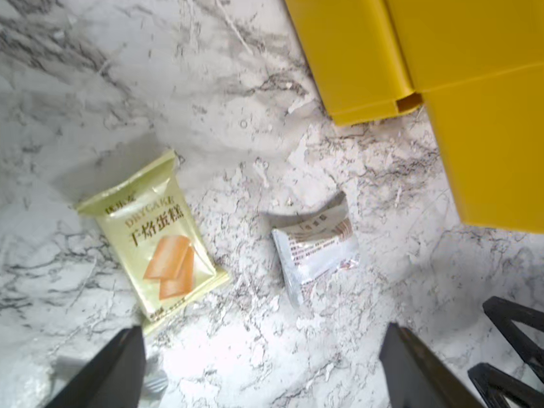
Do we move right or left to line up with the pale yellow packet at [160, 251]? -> left
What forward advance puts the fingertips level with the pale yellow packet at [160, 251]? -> 0.069 meters
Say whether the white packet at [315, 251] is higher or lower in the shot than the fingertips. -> higher
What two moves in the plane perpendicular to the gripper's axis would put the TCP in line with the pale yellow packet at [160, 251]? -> left by 0.052 meters, then down by 0.029 meters
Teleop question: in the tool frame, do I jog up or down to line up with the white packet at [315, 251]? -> down
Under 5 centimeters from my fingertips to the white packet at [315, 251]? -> no
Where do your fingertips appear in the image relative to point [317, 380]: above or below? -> above
